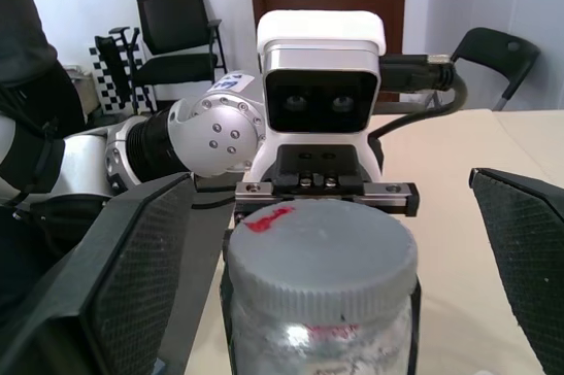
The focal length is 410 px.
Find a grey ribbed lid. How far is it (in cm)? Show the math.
Position in the image: (314, 262)
Edges: (229, 262), (416, 262)
Span in the image = 416 - 229 = 187 px
Physical span ~ 3.9 cm
Depth = focal length * physical span / span in the image = 410 * 3.9 / 187 = 8.6 cm
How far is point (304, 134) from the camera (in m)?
0.175
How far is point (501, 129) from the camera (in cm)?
58.6
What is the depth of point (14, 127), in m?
0.261
